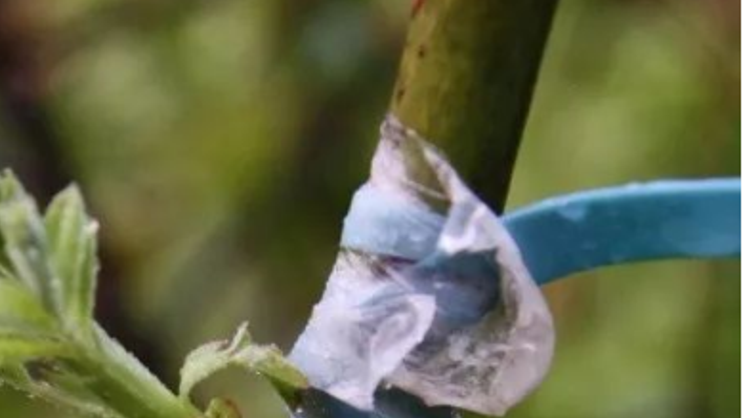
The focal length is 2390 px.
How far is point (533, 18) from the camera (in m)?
0.20
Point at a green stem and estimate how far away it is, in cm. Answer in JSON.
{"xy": [478, 63], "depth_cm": 19.4}
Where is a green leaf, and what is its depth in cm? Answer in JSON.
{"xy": [73, 258], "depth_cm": 18.0}
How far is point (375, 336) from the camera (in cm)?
19.0
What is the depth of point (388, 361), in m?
0.19
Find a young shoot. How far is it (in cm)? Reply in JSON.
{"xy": [73, 346], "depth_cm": 18.2}
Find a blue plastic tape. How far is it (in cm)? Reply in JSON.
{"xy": [627, 226], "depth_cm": 20.1}
